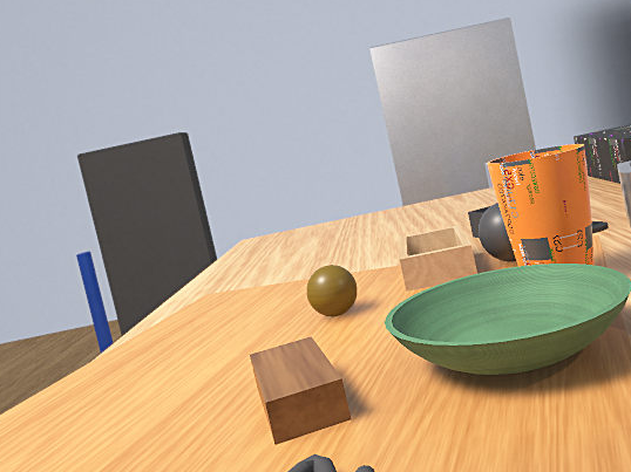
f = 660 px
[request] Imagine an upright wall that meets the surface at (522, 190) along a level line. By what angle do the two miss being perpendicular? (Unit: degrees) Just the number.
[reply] 85
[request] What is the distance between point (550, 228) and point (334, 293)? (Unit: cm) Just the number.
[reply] 12.5
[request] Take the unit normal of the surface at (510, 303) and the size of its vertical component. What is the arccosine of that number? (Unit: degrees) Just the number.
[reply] 39
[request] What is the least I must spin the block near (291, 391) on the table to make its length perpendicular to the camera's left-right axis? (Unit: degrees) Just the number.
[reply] 9
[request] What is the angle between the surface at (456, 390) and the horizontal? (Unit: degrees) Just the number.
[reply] 0
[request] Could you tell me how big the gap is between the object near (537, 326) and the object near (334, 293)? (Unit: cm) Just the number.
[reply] 7.5
